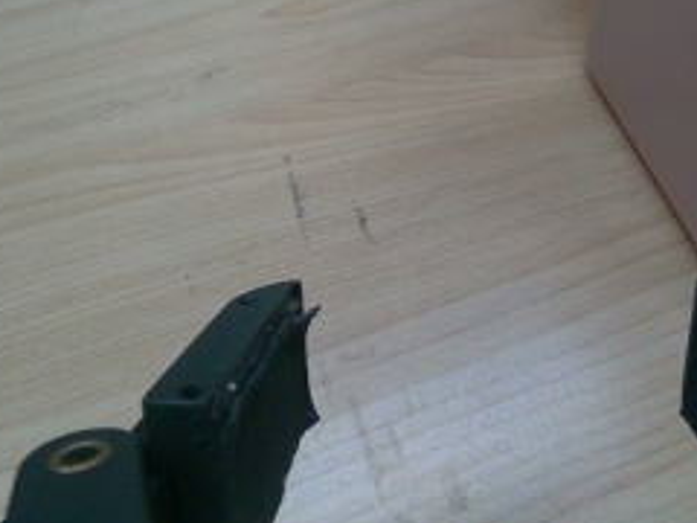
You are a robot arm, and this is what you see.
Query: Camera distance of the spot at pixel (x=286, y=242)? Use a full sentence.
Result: The image puts the spot at pixel (x=286, y=242) at a depth of 23.0cm.
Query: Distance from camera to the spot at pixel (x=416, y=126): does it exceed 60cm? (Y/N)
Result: N
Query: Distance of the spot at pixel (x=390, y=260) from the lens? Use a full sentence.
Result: As far as I can tell, the spot at pixel (x=390, y=260) is 22.0cm from the camera.
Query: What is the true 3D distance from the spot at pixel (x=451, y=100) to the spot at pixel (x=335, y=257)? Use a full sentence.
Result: A string stretched from the spot at pixel (x=451, y=100) to the spot at pixel (x=335, y=257) would measure 8.2cm.
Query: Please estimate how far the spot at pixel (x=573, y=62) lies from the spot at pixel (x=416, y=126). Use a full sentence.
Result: The segment joining the spot at pixel (x=573, y=62) and the spot at pixel (x=416, y=126) has a length of 7.1cm.
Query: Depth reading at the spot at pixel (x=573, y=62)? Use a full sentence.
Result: The spot at pixel (x=573, y=62) is at a depth of 25.1cm.
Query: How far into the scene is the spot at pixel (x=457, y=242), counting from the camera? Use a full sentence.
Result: The spot at pixel (x=457, y=242) appears at a camera distance of 21.9cm.
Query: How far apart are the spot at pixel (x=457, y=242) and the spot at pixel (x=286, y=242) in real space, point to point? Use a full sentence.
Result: The actual distance between the spot at pixel (x=457, y=242) and the spot at pixel (x=286, y=242) is close to 6.1cm.
